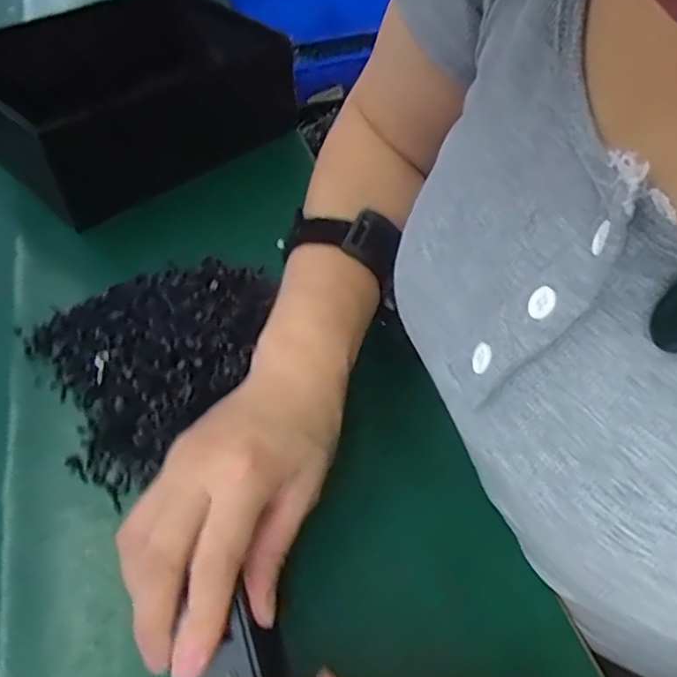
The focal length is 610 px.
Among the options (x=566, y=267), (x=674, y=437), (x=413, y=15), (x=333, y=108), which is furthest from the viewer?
(x=333, y=108)

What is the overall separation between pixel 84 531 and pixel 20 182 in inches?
13.32

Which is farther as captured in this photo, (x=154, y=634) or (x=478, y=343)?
(x=154, y=634)

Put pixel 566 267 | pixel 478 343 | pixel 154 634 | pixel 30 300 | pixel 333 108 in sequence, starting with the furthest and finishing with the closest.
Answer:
pixel 333 108
pixel 30 300
pixel 154 634
pixel 478 343
pixel 566 267

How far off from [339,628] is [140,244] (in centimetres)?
36.8

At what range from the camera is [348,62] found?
1235mm

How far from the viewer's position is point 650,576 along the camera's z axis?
178 millimetres

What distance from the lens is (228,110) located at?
0.50 m

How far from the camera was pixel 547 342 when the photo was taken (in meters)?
0.20

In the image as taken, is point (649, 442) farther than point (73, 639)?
No

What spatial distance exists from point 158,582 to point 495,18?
26.0 centimetres

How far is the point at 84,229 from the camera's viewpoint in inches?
19.12

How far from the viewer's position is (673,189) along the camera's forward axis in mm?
169

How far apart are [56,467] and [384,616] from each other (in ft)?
0.65

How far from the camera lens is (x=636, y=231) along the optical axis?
173mm

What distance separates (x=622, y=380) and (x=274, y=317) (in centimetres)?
20.2

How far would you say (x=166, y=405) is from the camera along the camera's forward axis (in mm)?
363

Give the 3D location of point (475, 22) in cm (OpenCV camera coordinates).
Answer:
(6.0, -13.9, 26.1)

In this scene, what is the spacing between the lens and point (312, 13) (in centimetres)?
118.4

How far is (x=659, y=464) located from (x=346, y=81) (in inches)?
47.95

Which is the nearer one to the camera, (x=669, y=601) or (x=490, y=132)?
(x=669, y=601)

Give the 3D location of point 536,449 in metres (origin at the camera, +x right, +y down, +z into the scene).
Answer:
(0.067, 0.037, 0.202)

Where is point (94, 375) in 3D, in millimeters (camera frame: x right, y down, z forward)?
(-146, 22, 379)
